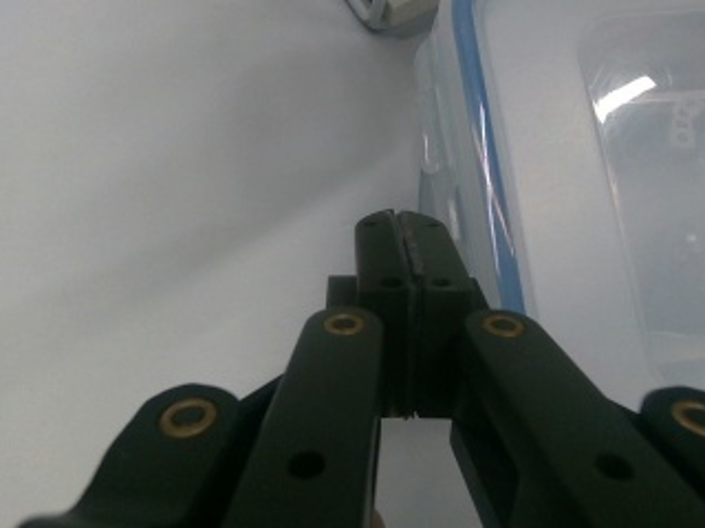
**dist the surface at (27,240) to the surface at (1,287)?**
16 millimetres

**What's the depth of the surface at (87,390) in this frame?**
142 millimetres

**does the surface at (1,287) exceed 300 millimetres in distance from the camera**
no

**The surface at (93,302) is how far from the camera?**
147 millimetres

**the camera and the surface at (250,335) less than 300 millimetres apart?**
yes

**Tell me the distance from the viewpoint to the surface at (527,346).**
72 millimetres

